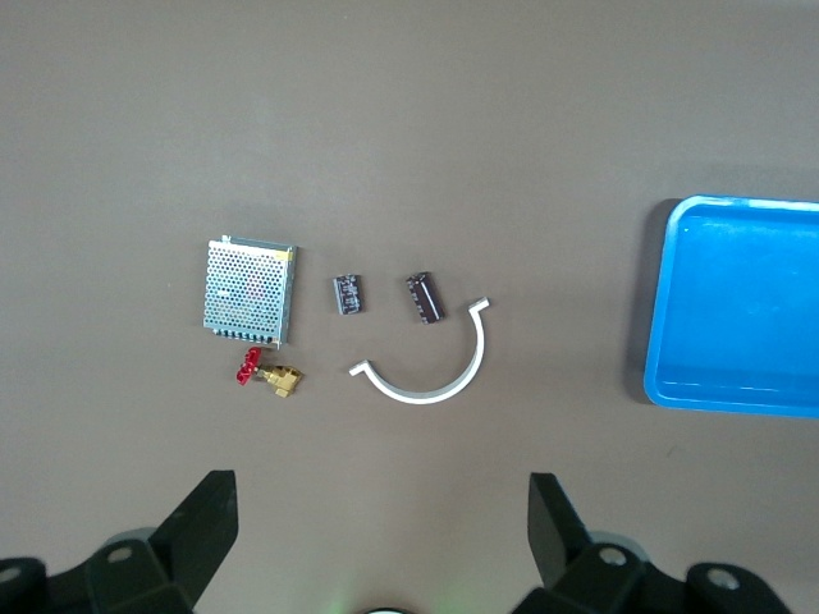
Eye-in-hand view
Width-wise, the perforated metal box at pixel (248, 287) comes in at 4 in.
